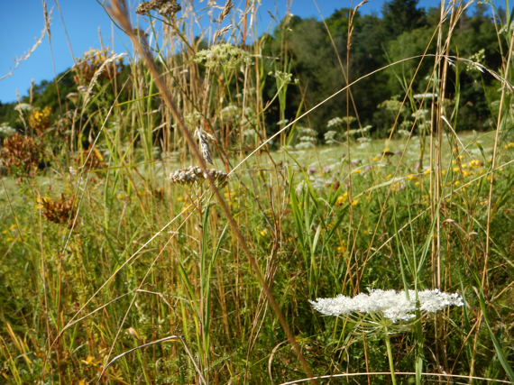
**Question:** What is the length of the umbel flower cluster located at (x=389, y=304) at its widest or tallest, whichever is longer? Roughly is fine.
**Answer:** ~80 mm

**Question:** Estimate the distance from the camera to the umbel flower cluster located at (x=389, y=304). Roughly is fine.
**Answer:** ~287 mm

